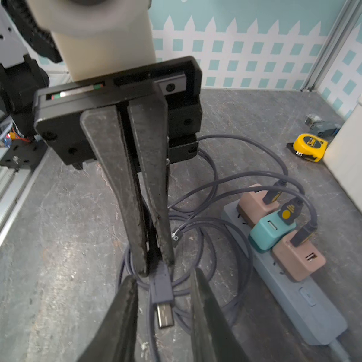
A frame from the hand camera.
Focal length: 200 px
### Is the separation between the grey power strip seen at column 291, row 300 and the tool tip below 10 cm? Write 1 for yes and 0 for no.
0

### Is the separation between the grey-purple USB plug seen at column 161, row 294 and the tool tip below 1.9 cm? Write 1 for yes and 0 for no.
1

